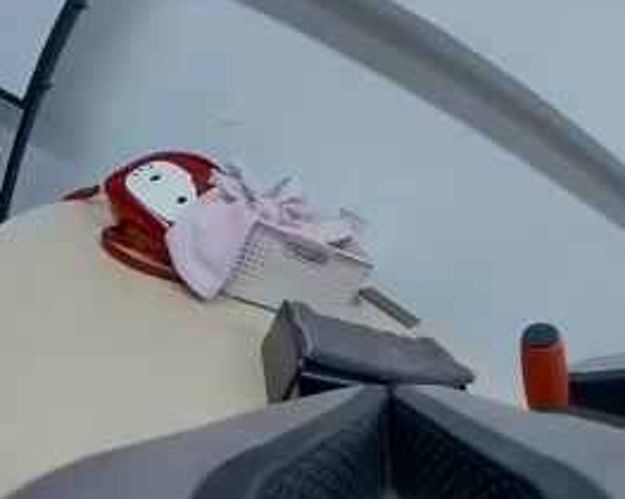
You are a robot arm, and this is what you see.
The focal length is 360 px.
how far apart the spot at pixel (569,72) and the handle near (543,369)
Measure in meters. 1.123 m.
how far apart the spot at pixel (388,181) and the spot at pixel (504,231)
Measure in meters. 0.453 m.
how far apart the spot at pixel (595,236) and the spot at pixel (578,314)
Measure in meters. 0.335 m.
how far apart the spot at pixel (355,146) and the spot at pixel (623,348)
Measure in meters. 1.544 m.
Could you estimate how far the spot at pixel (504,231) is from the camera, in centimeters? 110.6 cm.
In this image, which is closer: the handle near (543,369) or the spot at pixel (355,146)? The handle near (543,369).
